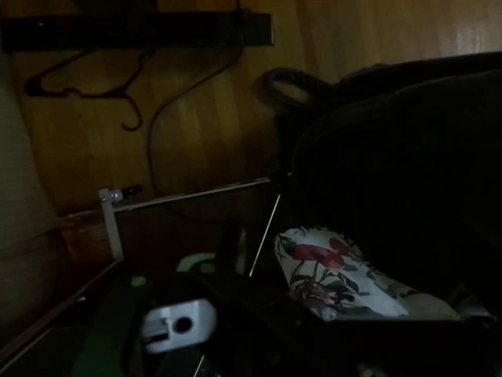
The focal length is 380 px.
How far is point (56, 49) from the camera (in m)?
0.951
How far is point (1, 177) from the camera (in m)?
0.837
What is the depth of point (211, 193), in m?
1.048
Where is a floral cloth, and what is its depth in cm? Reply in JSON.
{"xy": [321, 262], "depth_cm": 40.1}
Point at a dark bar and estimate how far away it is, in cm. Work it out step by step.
Position in the image: (189, 31)
Endpoints: (0, 34), (272, 27)
Apparent span = sqrt((272 - 0)^2 + (34 - 27)^2) = 272 px
Physical span ≈ 67.1 cm
Depth = focal length * physical span / apparent span = 380 * 67.1 / 272 = 93.7 cm
